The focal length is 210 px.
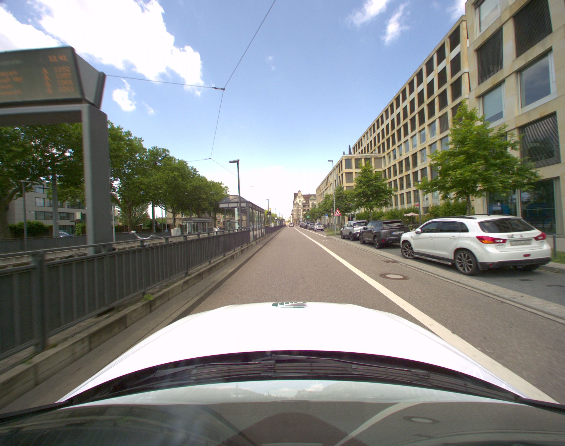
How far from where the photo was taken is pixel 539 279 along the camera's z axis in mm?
4958

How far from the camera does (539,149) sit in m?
13.1

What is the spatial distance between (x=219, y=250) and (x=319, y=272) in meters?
3.43

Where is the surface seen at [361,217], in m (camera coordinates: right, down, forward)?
(15.97, -0.99, 44.84)

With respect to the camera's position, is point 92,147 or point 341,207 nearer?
point 92,147

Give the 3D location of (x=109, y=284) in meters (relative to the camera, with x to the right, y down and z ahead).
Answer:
(-2.35, 0.82, 2.80)

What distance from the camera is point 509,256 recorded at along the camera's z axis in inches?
203

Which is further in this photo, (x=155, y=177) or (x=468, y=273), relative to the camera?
(x=155, y=177)

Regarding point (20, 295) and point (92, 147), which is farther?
point (92, 147)

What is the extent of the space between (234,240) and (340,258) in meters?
4.65

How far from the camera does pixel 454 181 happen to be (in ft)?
33.3

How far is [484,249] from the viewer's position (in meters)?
5.33

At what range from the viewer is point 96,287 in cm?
265

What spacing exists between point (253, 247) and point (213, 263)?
6343 millimetres

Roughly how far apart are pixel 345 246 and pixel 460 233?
25.4 feet

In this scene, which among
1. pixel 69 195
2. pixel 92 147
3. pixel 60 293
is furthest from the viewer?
pixel 69 195

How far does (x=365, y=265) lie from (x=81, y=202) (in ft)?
155

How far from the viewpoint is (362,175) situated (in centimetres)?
2428

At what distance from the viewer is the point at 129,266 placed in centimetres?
319

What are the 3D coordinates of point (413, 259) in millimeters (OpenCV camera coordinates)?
(4965, 1453, 8279)

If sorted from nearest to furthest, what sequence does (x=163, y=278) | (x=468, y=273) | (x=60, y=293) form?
1. (x=60, y=293)
2. (x=163, y=278)
3. (x=468, y=273)

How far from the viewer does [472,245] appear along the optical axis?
556 centimetres

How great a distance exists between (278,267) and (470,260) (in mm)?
5504
